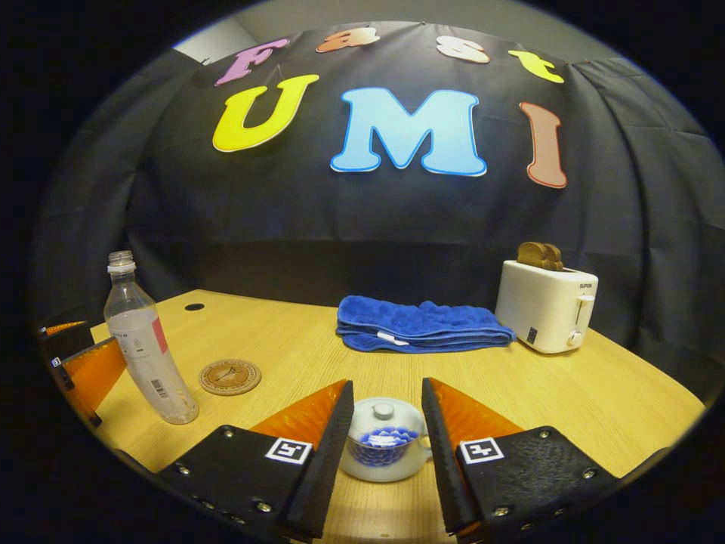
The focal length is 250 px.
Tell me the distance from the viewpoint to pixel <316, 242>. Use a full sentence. The range from the camera to pixel <316, 242> is 23.7in.
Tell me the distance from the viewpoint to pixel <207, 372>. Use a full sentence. The range from the camera to pixel <207, 372> is 10.5in.
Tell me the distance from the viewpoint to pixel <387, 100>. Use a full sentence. The range from the camera to pixel <387, 100> is 20.1in.
